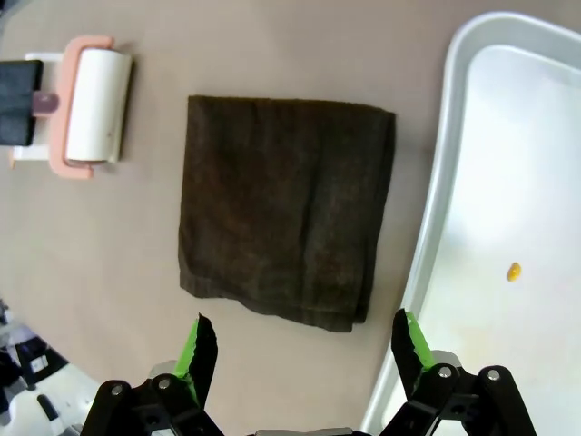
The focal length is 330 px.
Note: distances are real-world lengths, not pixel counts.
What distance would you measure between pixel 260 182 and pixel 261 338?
0.432ft

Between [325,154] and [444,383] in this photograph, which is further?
[325,154]

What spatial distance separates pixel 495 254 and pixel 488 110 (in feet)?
0.315

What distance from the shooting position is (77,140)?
245 millimetres

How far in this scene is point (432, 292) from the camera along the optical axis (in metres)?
0.210

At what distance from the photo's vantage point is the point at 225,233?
0.256 m

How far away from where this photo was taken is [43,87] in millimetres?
237

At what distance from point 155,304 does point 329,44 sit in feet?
0.938

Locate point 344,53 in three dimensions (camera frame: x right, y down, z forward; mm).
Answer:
(38, -121, 212)

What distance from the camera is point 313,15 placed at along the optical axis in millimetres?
214

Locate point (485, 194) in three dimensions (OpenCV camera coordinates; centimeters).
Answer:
(12.7, -1.9, 19.1)

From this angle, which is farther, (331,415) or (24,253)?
(24,253)

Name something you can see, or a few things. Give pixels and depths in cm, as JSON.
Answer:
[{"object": "cloth", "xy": [287, 208], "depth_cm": 23.6}]

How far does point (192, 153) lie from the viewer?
262 mm

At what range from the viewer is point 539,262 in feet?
0.597

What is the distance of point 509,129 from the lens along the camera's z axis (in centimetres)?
17.8

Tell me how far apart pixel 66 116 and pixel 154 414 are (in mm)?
276

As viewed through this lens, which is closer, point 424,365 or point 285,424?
point 424,365
